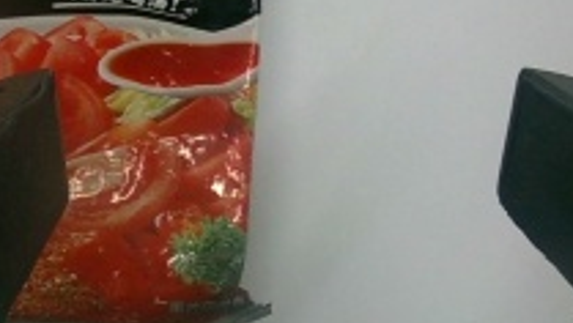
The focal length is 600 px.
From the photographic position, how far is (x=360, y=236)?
0.202 metres

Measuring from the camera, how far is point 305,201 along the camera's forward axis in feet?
0.661

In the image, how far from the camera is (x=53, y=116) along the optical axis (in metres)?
0.099

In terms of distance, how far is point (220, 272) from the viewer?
157mm

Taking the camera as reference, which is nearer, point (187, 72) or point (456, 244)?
point (187, 72)

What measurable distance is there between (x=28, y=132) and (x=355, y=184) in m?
0.135

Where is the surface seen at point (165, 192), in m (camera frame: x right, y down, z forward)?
(-0.033, 0.008, 0.159)

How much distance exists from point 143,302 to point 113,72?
0.069m

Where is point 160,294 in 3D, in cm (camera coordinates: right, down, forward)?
(-3.2, 3.3, 14.9)

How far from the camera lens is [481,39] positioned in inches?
9.44

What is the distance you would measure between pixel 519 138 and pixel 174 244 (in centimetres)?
8.9

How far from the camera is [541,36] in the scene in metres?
0.247

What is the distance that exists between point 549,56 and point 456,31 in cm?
4.0

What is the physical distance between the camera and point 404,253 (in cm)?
20.3

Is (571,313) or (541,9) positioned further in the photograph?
(541,9)

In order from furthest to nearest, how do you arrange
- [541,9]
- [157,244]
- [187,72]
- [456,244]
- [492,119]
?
1. [541,9]
2. [492,119]
3. [456,244]
4. [187,72]
5. [157,244]

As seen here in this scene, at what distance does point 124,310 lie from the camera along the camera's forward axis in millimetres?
146

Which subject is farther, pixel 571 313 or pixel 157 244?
pixel 571 313

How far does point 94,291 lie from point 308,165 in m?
0.087

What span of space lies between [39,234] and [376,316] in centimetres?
12.6

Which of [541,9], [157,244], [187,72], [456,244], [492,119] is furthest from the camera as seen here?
[541,9]

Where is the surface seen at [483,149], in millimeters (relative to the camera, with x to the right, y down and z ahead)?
(72, -5, 223)

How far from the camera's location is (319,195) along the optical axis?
0.666 ft
